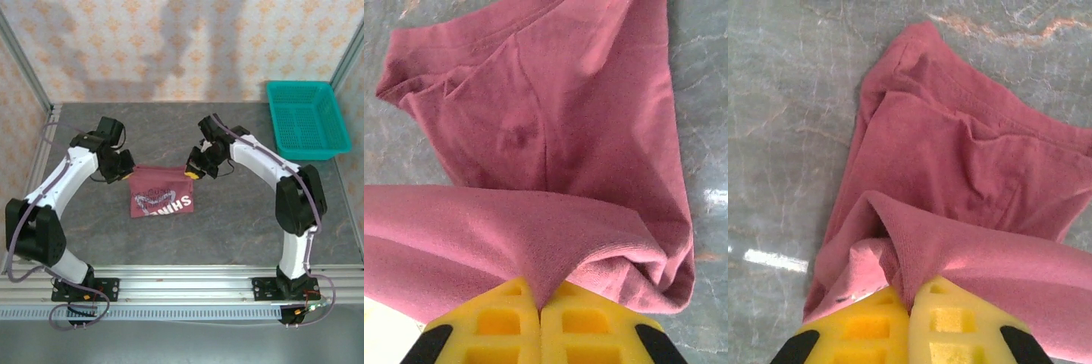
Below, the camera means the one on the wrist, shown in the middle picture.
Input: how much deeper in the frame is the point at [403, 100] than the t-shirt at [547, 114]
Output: 5.7 centimetres.
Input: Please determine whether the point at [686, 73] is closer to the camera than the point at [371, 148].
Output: Yes.
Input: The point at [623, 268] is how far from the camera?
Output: 13.2 centimetres.
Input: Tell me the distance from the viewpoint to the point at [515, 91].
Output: 19.2 centimetres.
